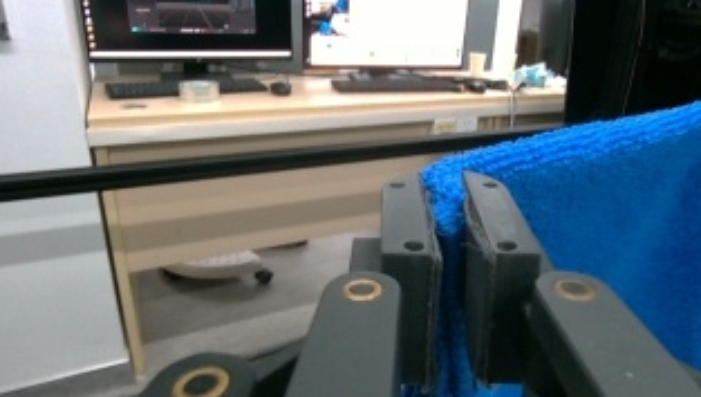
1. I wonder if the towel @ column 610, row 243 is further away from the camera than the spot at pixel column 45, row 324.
no
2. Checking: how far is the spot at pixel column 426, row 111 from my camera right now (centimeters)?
about 147.8 cm
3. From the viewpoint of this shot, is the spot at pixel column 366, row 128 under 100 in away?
yes
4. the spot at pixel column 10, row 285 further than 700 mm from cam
yes
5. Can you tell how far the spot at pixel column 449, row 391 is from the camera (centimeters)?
about 9.0 cm
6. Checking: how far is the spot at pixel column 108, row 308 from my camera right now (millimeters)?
about 1303 mm
